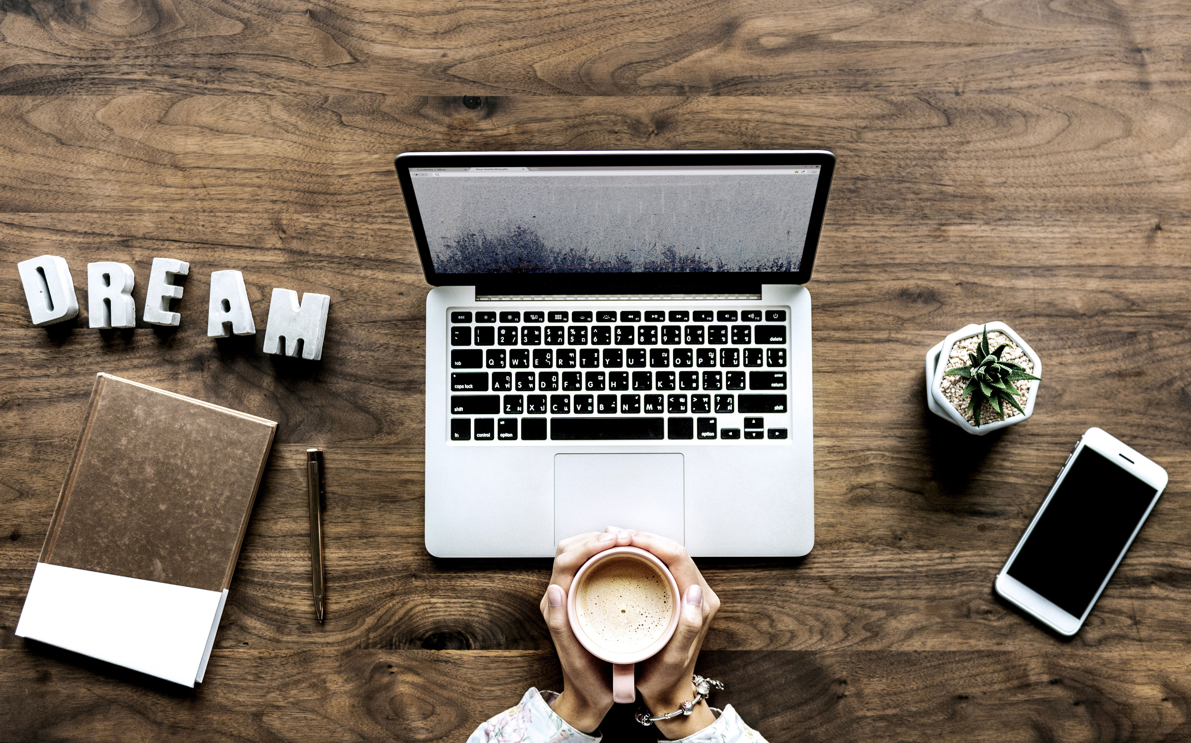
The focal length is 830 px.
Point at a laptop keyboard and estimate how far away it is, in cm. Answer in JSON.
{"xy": [618, 375], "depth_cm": 66.2}
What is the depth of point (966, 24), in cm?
70.4
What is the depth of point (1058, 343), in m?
0.692
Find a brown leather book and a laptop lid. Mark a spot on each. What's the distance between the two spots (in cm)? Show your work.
Brown leather book: pixel (148, 529), depth ≈ 68.0 cm
Laptop lid: pixel (616, 218), depth ≈ 62.2 cm
Difference in the image plane ≈ 45.1 cm
Depth difference = 68.0 - 62.2 = 5.8 cm
Total distance = √(difference in the image plane² + depth difference²) = √(45.1² + 5.8²) = 45.5 cm
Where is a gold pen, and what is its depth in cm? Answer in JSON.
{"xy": [316, 524], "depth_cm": 68.1}
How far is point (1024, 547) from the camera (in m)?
0.676
